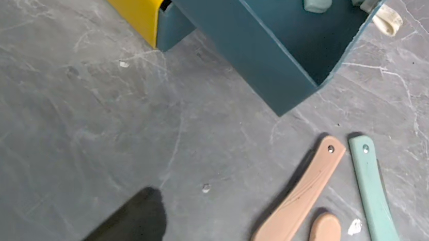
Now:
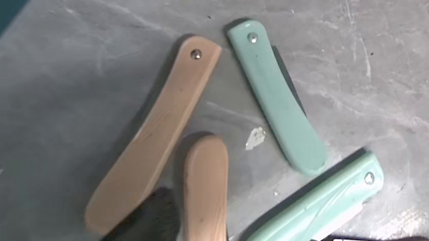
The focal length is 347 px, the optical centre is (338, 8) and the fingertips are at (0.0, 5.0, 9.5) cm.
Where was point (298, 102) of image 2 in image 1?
[388, 209]
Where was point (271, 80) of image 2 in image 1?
[374, 185]
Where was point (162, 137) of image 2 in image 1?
[304, 203]
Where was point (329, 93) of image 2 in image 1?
[407, 210]
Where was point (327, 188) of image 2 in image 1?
out of view
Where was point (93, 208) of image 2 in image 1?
[258, 240]
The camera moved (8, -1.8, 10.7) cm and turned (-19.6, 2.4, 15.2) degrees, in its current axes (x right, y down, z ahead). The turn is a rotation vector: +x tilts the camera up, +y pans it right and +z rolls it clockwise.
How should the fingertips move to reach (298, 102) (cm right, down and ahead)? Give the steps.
Match in image 1: (388, 209)
Lens distortion: small
Without the rotation = (388, 209) rotated by (19.6, -2.4, -15.2) degrees = (399, 57)
Parallax in x = 399 - 298 = 101 px
Pixels from centre = 399 - 338 = 61 px
Depth = (focal length × move right - pixels from centre × move ahead) / parallax = (347 × 8 - 61 × 10.7) / 101 = (2776 - 652.7) / 101 = 2123.3 / 101 = 21.0 cm
Right of the camera ≈ -2.4 cm
Down from the camera ≈ 5.4 cm
From the fingertips = (right, down, depth) - fingertips = (-2.4, 5.4, 21.0) - (0.0, 5.0, 9.5) = (-2.4, 0.4, 11.5) cm
If I closed now, would that point be between the fingertips? no
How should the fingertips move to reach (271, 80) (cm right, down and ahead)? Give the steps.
Match in image 1: (374, 185)
Lens distortion: small
Without the rotation = (374, 185) rotated by (19.6, -2.4, -15.2) degrees = (382, 42)
Parallax in x = 382 - 271 = 111 px
Pixels from centre = 382 - 338 = 44 px
Depth = (focal length × move right - pixels from centre × move ahead) / parallax = (347 × 8 - 44 × 10.7) / 111 = (2776 - 470.8) / 111 = 2305.2 / 111 = 20.8 cm
Right of the camera ≈ -4.0 cm
Down from the camera ≈ 4.1 cm
From the fingertips = (right, down, depth) - fingertips = (-4.0, 4.1, 20.8) - (0.0, 5.0, 9.5) = (-4.0, -0.9, 11.3) cm
If I closed now, would that point be between the fingertips? no
